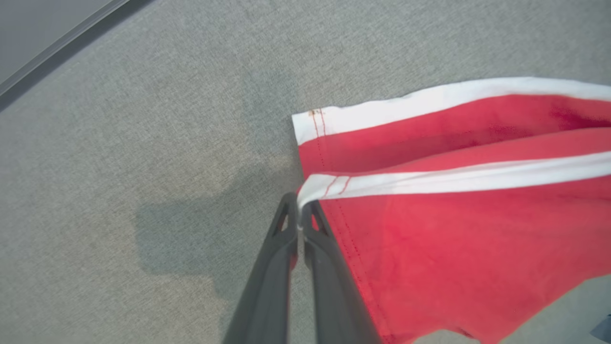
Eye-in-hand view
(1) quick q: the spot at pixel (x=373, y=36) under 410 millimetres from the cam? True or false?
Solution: True
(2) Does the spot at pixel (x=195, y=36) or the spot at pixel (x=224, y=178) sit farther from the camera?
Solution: spot at pixel (x=224, y=178)
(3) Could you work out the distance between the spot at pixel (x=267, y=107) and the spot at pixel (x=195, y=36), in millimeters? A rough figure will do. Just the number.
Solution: 57
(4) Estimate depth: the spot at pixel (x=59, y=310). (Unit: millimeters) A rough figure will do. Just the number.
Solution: 146
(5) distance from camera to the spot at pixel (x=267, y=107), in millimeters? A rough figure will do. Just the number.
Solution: 157
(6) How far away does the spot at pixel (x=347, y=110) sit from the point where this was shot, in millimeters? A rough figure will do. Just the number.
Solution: 159
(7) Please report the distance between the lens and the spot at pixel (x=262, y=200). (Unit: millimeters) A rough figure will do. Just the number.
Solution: 160
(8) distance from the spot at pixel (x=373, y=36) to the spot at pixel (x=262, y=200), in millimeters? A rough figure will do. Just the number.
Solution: 138
